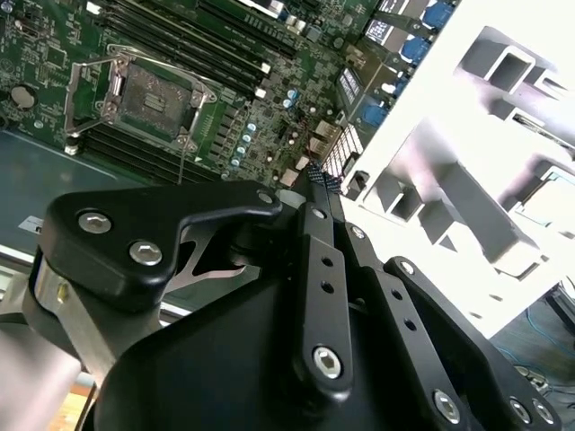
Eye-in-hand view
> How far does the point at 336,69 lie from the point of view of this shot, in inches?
12.4 in
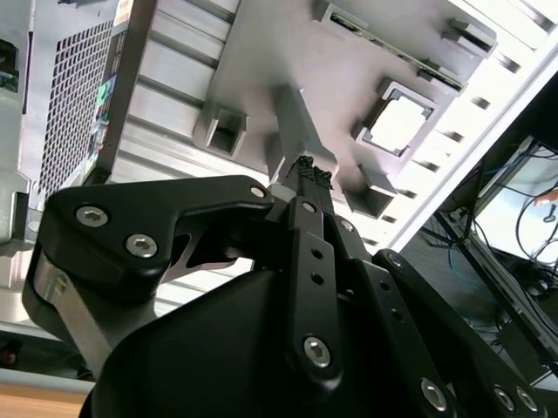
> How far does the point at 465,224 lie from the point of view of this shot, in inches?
45.8 in
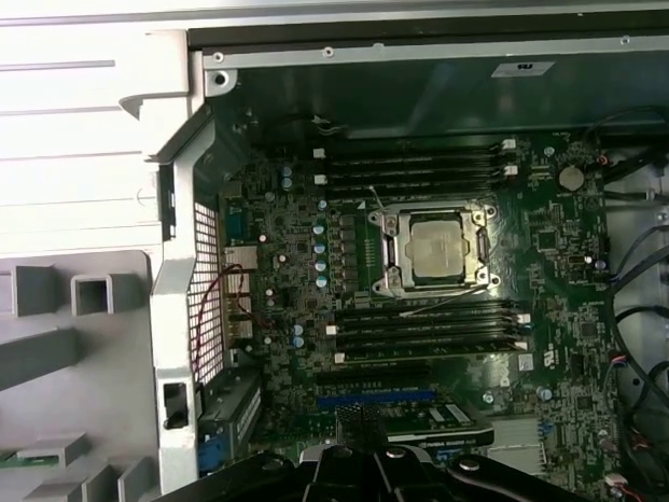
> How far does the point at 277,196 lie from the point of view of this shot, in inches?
13.3 in
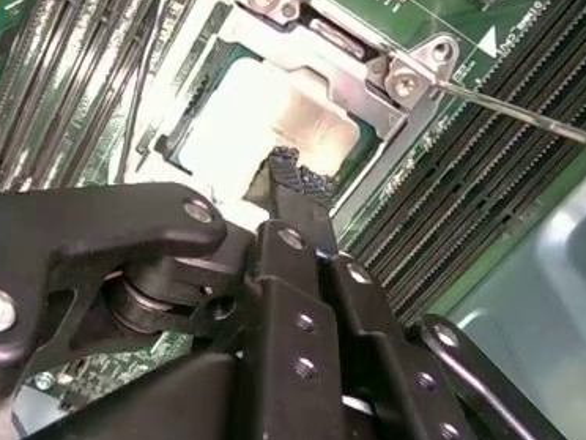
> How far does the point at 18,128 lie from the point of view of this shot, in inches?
7.2 in
